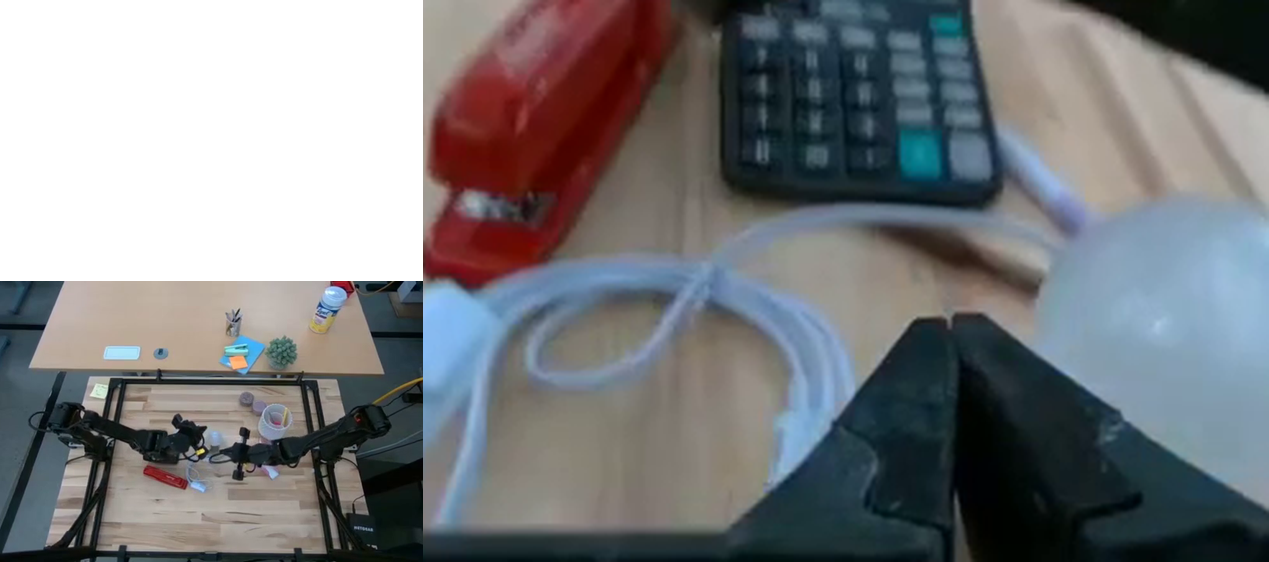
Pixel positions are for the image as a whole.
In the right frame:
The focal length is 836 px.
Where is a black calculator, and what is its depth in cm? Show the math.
Location: (838, 72)
Edge pixels: (720, 67), (981, 67)
Apparent span = 981 - 720 = 261 px
True span ≈ 11.6 cm
Distance = focal length × true span / apparent span = 836 × 11.6 / 261 = 37.2 cm
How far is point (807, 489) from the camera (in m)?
0.064
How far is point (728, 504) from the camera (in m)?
0.248
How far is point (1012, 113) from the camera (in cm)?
40.4
